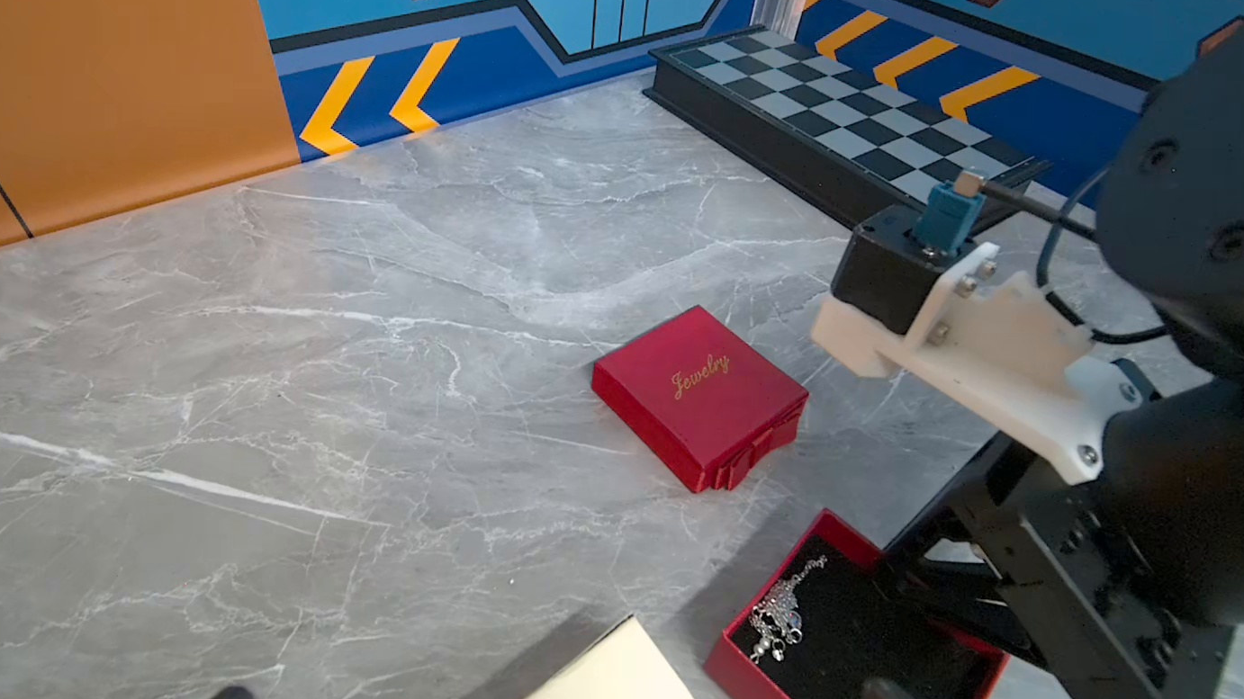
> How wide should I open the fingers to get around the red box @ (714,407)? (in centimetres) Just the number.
9.2
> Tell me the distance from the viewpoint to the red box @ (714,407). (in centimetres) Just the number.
32.1
